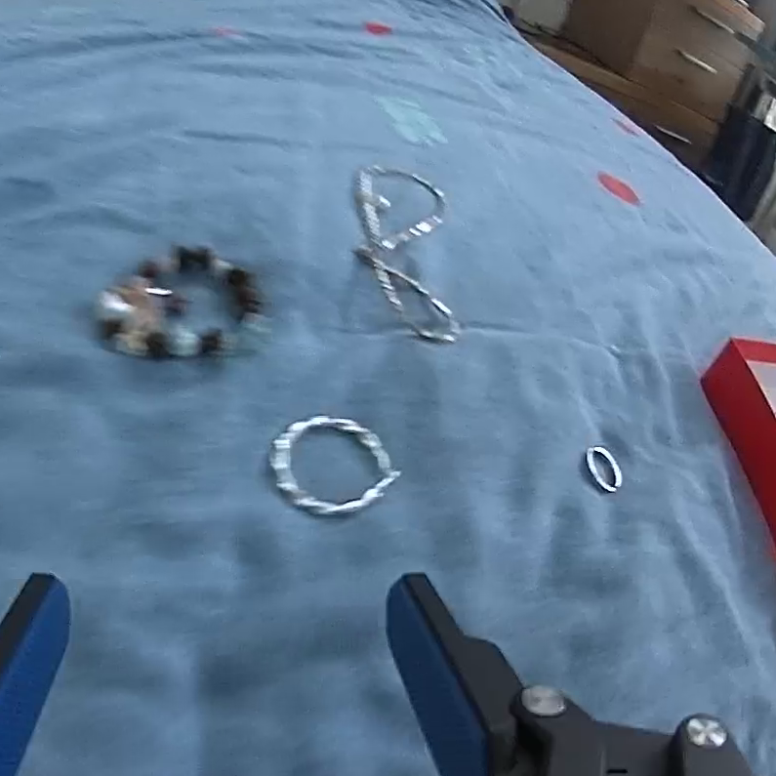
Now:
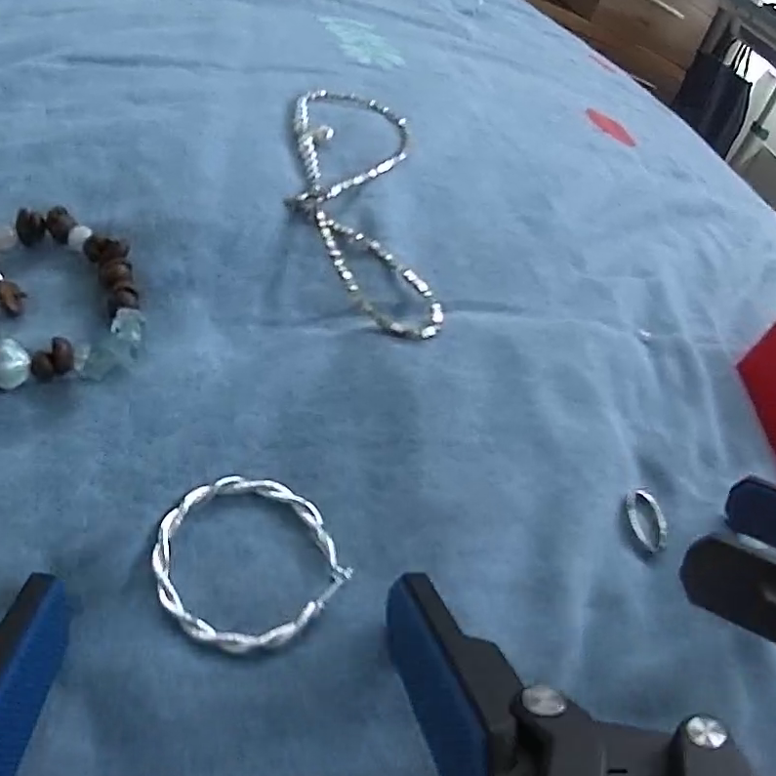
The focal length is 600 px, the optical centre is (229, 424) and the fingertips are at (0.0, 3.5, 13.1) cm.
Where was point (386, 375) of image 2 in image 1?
[419, 363]
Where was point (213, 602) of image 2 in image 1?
[311, 486]
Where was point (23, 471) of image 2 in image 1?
[192, 404]
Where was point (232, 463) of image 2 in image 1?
[324, 407]
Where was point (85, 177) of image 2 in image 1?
[216, 226]
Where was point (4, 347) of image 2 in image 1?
[178, 331]
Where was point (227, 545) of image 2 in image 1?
[319, 454]
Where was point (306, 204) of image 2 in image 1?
[367, 253]
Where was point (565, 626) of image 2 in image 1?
[537, 524]
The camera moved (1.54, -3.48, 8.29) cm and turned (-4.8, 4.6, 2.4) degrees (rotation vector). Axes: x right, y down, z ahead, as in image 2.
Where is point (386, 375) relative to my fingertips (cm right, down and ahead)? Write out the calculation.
In image 1: (419, 363)
Lens distortion: small
Without the rotation = (419, 363) rotated by (4.8, -4.6, -2.4) degrees = (365, 307)
Disparity in y = 307 - 375 = -68 px
Pixels from centre = 307 - 424 = -117 px
Depth = (focal length × move down - pixels from centre × move ahead) / disparity = (600 × (-3.48) - (-117) × 8.29) / (-68) = (-2088 - (-969.93)) / (-68) = -1118.07 / (-68) = 16.4 cm
Right of the camera = (x - centre x) × depth / focal length = (386 - 229) × 16.4 / 600 = 4.3 cm
Down from the camera = (y - centre y) × depth / focal length = (375 - 424) × 16.4 / 600 = -1.3 cm
Offset = (right, down, depth) - fingertips = (4.3, -1.3, 16.4) - (0.0, 3.5, 13.1) = (4.3, -4.8, 3.3) cm
Between the fingers? no
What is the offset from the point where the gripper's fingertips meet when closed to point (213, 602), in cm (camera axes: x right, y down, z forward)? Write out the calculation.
In image 1: (311, 486)
Lens distortion: small
Without the rotation = (311, 486) rotated by (4.8, -4.6, -2.4) degrees = (264, 433)
Disparity in y = 433 - 602 = -169 px
Pixels from centre = 433 - 424 = 9 px
Depth = (focal length × move down - pixels from centre × move ahead) / disparity = (600 × (-3.48) - 9 × 8.29) / (-169) = (-2088 - 74.61) / (-169) = -2162.61 / (-169) = 12.8 cm
Right of the camera = (x - centre x) × depth / focal length = (213 - 229) × 12.8 / 600 = -0.3 cm
Down from the camera = (y - centre y) × depth / focal length = (602 - 424) × 12.8 / 600 = 3.8 cm
Offset = (right, down, depth) - fingertips = (-0.3, 3.8, 12.8) - (0.0, 3.5, 13.1) = (-0.3, 0.3, -0.3) cm
Between the fingers? yes
